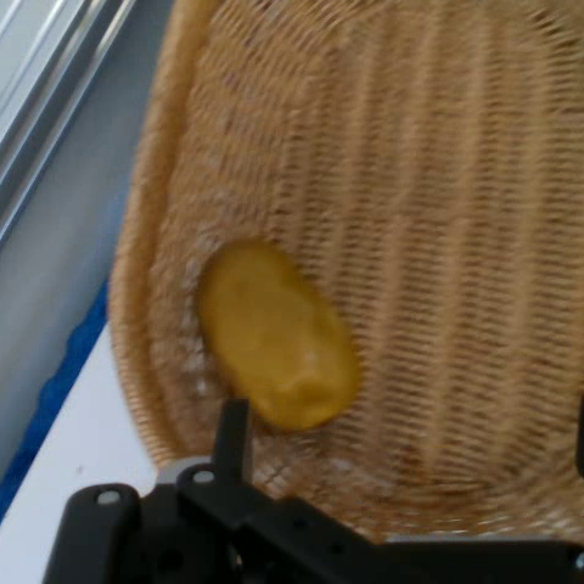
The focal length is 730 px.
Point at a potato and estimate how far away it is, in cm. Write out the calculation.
Location: (276, 331)
Endpoints: (206, 263), (336, 415)
Apparent size = sqrt((336 - 206)^2 + (415 - 263)^2) = 200 px
True size ≈ 9.1 cm
Distance from the camera = focal length * true size / apparent size = 730 * 9.1 / 200 = 33.2 cm
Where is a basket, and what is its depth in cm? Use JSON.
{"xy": [467, 218], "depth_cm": 37.0}
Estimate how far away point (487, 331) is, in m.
0.352
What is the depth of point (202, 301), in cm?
33.5
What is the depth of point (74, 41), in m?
0.475
